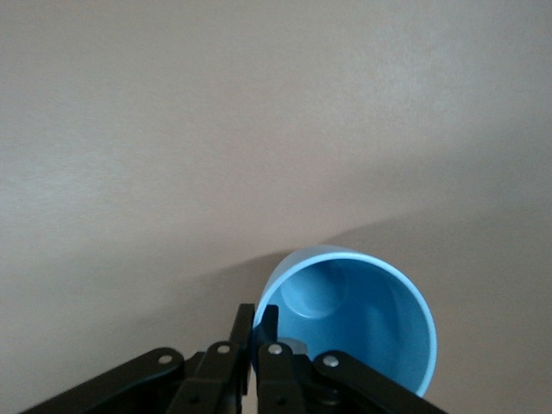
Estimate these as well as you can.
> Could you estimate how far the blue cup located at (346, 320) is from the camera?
Estimated at 22.2cm.
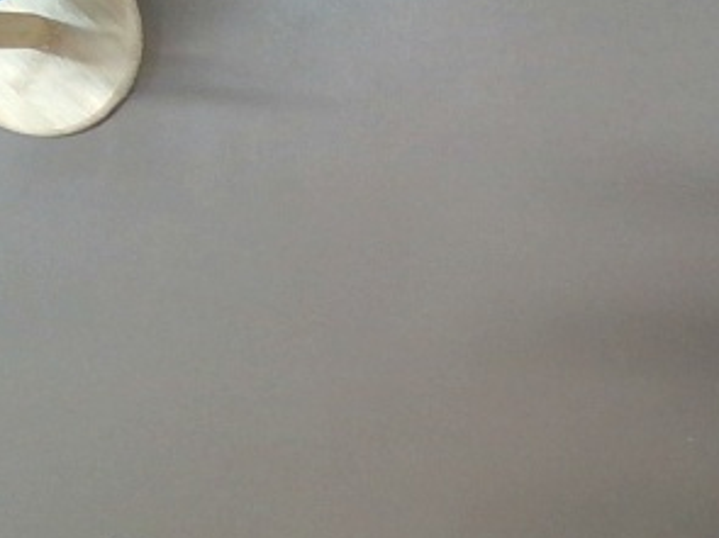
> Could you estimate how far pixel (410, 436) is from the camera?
Estimated at 66.0cm.
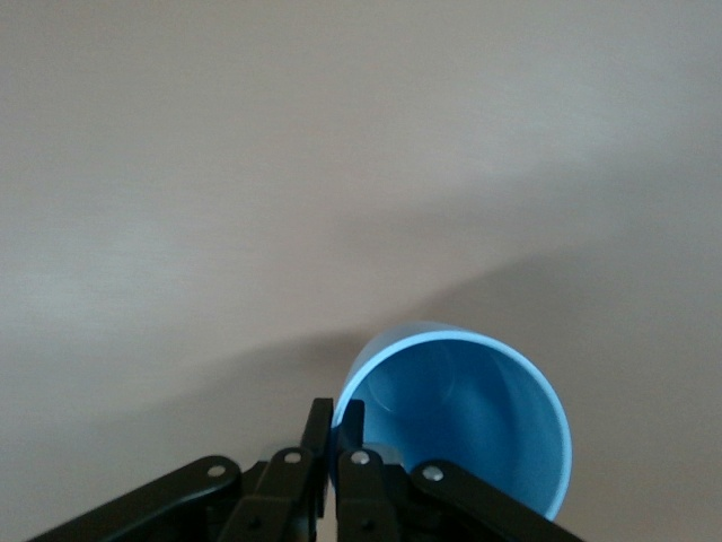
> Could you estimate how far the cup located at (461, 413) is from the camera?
Estimated at 21.5cm.
